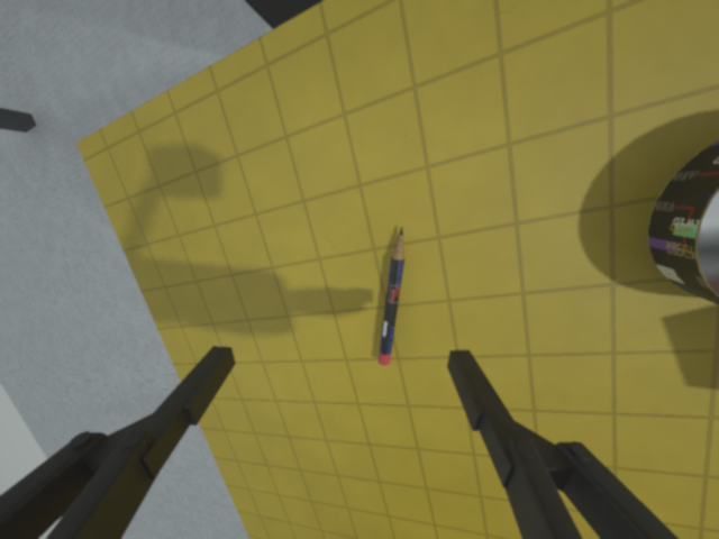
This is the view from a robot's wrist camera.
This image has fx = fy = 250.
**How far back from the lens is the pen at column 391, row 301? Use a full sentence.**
Judging by eye, the pen at column 391, row 301 is 17.1 centimetres from the camera.

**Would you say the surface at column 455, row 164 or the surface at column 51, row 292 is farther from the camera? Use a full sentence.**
Comparing how far the surface at column 455, row 164 and the surface at column 51, row 292 are from the camera, the farther is the surface at column 51, row 292.

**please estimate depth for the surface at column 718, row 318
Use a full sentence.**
The range from the camera to the surface at column 718, row 318 is 13.1 centimetres.

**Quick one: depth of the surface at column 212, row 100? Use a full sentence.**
The estimated depth of the surface at column 212, row 100 from the camera is 17.9 centimetres.

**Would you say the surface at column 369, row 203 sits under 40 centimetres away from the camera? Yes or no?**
yes

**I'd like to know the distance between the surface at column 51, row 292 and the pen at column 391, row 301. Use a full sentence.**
Measured point to point, the surface at column 51, row 292 and the pen at column 391, row 301 are 273.8 centimetres apart.

